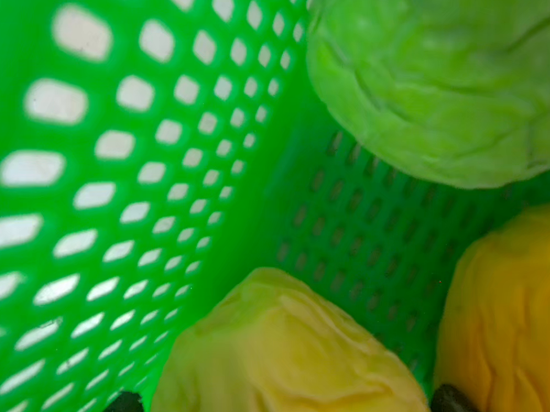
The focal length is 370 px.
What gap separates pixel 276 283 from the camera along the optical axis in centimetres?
9.3

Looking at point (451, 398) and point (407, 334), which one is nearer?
point (451, 398)

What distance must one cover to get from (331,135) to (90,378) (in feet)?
0.276

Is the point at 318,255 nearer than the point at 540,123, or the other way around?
the point at 540,123

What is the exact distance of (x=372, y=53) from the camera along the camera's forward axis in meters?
0.055

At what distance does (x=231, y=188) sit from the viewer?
3.96 inches

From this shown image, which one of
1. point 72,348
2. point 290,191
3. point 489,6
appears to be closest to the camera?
point 489,6

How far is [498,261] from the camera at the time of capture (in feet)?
0.283

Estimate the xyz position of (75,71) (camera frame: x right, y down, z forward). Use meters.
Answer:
(-0.021, -0.014, 0.040)

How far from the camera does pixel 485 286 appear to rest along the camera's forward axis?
0.086 m

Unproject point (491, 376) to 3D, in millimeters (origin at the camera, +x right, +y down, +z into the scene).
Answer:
(49, 36, 84)

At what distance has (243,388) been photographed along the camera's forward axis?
0.249 ft

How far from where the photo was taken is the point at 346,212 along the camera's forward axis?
0.115 metres

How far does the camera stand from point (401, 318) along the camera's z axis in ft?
0.387

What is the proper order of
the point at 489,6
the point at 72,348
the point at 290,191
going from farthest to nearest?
the point at 290,191 > the point at 72,348 > the point at 489,6

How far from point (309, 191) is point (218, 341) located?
52 millimetres

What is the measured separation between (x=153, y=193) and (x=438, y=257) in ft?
0.288

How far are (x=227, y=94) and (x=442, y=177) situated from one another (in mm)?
45

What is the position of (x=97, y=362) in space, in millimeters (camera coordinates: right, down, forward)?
(-37, 30, 79)

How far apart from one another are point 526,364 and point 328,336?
0.139ft

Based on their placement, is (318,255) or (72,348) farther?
(318,255)

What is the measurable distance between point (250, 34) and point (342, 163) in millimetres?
52

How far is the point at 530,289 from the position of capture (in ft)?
0.260
